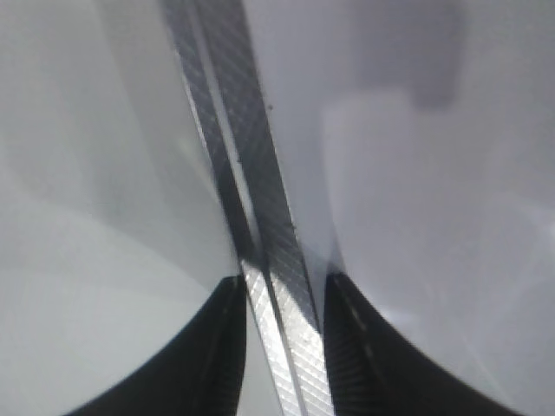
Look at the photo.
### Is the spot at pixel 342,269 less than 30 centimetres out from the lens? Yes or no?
yes

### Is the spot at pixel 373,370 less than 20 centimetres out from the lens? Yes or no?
yes

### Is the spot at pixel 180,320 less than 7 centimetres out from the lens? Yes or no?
no

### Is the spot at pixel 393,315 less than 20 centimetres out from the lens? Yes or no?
yes

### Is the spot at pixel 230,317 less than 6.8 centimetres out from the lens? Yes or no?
no

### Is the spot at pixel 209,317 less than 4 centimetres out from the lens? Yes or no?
no

